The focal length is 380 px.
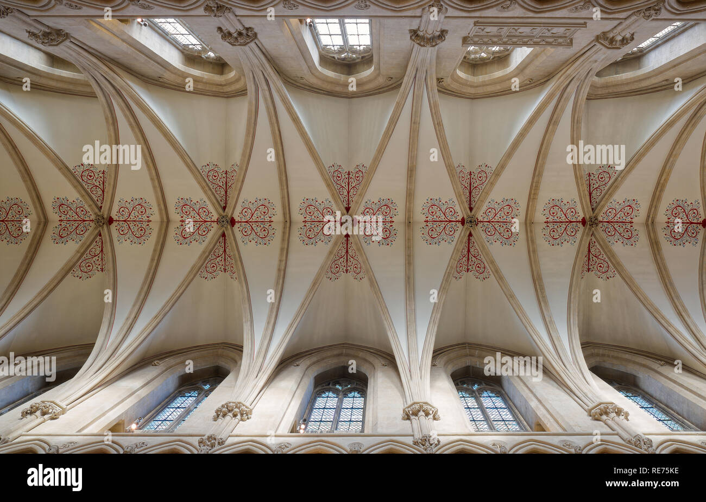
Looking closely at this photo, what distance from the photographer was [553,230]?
11.1 metres

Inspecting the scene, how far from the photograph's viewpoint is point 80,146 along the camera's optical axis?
34.6 ft

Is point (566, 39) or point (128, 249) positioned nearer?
point (566, 39)

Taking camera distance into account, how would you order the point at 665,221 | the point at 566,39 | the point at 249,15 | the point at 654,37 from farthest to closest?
the point at 665,221 > the point at 654,37 > the point at 566,39 > the point at 249,15

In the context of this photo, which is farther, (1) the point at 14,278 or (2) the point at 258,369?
(1) the point at 14,278

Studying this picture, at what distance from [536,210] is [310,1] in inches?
339

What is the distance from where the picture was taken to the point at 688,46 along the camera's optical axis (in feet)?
26.6

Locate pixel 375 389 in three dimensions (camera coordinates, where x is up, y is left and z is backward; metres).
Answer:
(-3.39, -0.55, -9.21)

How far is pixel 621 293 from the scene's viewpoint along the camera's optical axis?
11.0 metres

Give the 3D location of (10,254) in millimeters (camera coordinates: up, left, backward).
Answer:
(-111, 9970, -10930)

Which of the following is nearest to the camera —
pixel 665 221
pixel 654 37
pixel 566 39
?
pixel 566 39

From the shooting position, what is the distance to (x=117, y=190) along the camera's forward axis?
11.0 metres

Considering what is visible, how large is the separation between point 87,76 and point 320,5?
245 inches

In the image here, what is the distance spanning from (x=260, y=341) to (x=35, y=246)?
24.5 ft

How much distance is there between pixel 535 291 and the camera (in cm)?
1075

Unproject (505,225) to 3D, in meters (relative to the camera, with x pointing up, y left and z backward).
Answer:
(0.76, -4.51, -11.14)

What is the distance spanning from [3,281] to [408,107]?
40.5ft

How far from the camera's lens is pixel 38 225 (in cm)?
1113

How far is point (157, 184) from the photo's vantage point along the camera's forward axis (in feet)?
35.7

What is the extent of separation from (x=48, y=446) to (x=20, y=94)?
8.59m

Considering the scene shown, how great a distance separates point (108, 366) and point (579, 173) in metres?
13.3

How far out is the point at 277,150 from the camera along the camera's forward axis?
10.4m
